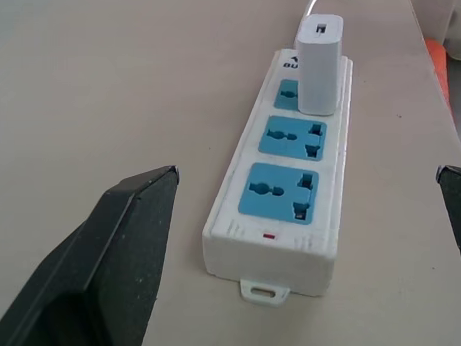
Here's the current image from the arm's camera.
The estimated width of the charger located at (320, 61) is 2.0 centimeters.
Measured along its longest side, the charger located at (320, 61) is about 5.8 centimeters.
